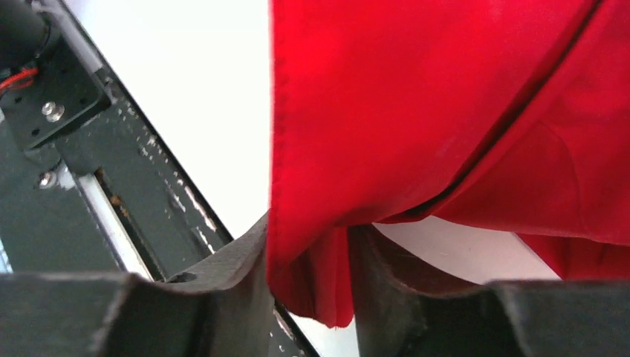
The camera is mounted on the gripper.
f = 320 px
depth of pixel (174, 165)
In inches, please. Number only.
8.8
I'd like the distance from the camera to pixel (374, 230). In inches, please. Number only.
4.5
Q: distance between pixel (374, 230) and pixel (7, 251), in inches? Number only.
9.6
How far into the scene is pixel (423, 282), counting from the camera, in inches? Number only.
2.7
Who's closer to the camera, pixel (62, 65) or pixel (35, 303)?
pixel (35, 303)
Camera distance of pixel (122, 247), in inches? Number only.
8.0
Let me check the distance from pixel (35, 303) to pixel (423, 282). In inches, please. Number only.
2.5
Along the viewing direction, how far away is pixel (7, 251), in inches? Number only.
8.2
